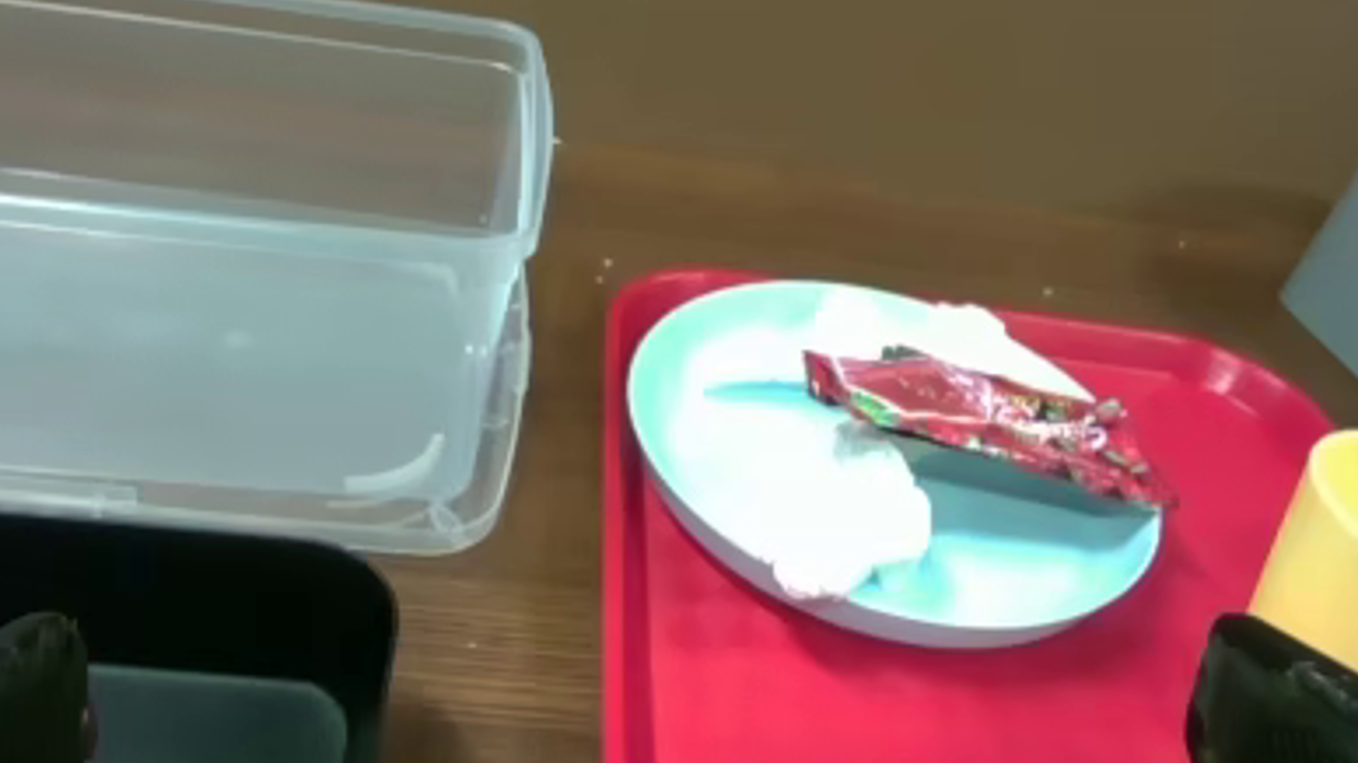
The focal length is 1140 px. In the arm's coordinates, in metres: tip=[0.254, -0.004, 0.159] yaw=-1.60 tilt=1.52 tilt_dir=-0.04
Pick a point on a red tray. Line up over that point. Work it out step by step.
Red tray: pixel (775, 712)
Where the gripper would land: below the image
Gap right in the image ≈ 0.064 m
Gap up in the image ≈ 0.143 m
Image right, in the arm's axes = (cos(yaw), sin(yaw)) = (cos(-1.60), sin(-1.60)) = (-0.029, -1.000)
Image up, in the arm's axes = (-sin(yaw), cos(yaw)) = (1.000, -0.029)
Move = gap right × image right + gap up × image up = 0.064 × (-0.029, -1.000) + 0.143 × (1.000, -0.029) = (0.141, -0.068) m
Target = tip + move = (0.254, -0.004) + (0.141, -0.068) = (0.395, -0.072) m
Distance to move = √(0.141² + (-0.068)²) = 0.157 m
Lined up before the move (within 0.02 m)? 0.157 ≥ 0.02, so no
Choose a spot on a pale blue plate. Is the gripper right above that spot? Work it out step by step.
Pale blue plate: pixel (1041, 551)
Where the gripper would land: below the image
Gap right in the image ≈ 0.159 m
Gap up in the image ≈ 0.215 m
Image right, in the arm's axes = (cos(yaw), sin(yaw)) = (cos(-1.60), sin(-1.60)) = (-0.029, -1.000)
Image up, in the arm's axes = (-sin(yaw), cos(yaw)) = (1.000, -0.029)
Move = gap right × image right + gap up × image up = 0.159 × (-0.029, -1.000) + 0.215 × (1.000, -0.029) = (0.210, -0.165) m
Target = tip + move = (0.254, -0.004) + (0.210, -0.165) = (0.464, -0.169) m
Distance to move = √(0.210² + (-0.165)²) = 0.267 m
Lined up (within 0.02 m)? 0.267 ≥ 0.02, so no
